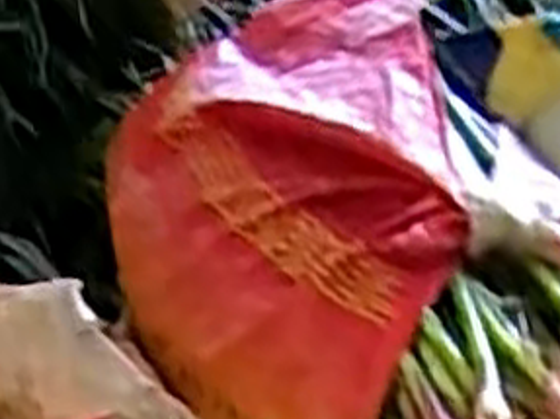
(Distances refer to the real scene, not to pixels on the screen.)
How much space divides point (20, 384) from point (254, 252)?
0.530ft

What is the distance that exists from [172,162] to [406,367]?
27.6 cm

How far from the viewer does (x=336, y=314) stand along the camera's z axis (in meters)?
0.774

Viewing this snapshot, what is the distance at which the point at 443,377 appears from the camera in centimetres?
73.4

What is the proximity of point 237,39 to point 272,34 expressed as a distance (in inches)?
1.40

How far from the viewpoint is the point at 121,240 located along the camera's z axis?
1001 mm

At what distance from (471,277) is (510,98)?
32.5 cm

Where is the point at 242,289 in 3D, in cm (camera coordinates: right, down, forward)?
(-2.3, 4.9, 87.0)

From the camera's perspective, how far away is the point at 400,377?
749 mm

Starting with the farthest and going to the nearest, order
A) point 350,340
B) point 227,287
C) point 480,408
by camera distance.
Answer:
point 227,287 > point 350,340 > point 480,408

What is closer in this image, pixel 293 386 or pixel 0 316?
pixel 293 386

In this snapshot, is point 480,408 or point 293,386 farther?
point 293,386

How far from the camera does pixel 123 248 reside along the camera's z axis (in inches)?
39.48

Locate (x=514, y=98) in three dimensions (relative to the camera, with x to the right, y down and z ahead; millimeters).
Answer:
(173, -82, 1091)

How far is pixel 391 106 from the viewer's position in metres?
0.903

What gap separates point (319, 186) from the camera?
2.776 feet

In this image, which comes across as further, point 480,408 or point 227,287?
point 227,287

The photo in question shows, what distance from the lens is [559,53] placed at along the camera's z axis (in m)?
1.081

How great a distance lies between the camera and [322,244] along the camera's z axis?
81.1 cm

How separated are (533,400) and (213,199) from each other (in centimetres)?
26.0

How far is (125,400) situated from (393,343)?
151 millimetres

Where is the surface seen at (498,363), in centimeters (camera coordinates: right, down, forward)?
(11.1, 7.9, 74.3)

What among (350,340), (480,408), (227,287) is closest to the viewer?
(480,408)
